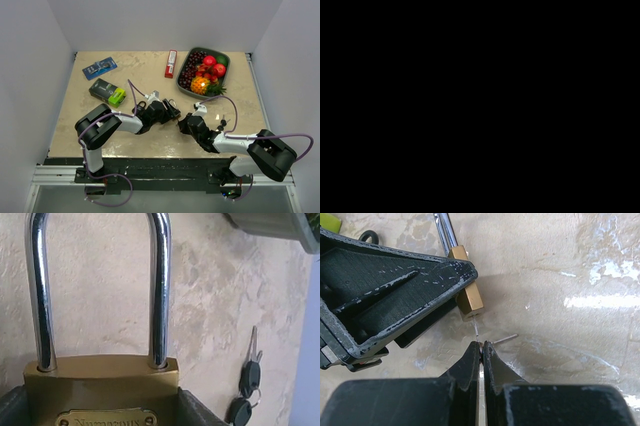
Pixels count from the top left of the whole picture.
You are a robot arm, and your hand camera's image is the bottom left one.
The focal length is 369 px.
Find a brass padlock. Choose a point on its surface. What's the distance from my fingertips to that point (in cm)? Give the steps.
Where the fingertips would meet: at (101, 397), depth ≈ 14.8 cm
Brass padlock: at (102, 422), depth ≈ 13.8 cm
Forward = object depth - fingertip depth = 13.8 - 14.8 = -1.0 cm
Right of the fingertips ≈ 0.1 cm
Down from the fingertips ≈ 0.8 cm
Straight-line distance = sqrt(forward^2 + right^2 + down^2) = sqrt((-1.0)^2 + 0.1^2 + 0.8^2) = 1.3 cm
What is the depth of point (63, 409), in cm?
13.7
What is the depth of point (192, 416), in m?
0.11
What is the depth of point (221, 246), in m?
0.28
